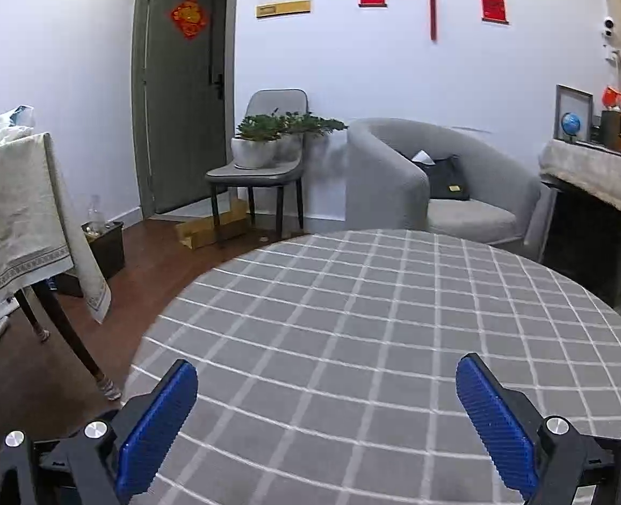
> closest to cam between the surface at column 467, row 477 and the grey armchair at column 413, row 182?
Should be the surface at column 467, row 477.
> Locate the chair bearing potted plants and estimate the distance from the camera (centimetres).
column 268, row 155, 150.1 centimeters
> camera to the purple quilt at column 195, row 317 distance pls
No purple quilt in view, so I can't say.
